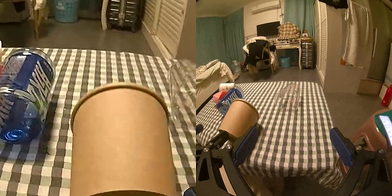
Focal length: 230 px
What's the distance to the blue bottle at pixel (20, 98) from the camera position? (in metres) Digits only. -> 0.20
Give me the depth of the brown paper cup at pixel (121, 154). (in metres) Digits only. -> 0.13
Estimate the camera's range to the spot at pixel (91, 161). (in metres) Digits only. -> 0.14
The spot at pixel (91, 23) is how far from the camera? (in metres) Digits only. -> 2.54
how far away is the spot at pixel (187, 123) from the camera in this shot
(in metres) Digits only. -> 0.29
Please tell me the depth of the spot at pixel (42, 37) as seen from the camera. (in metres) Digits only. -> 2.05
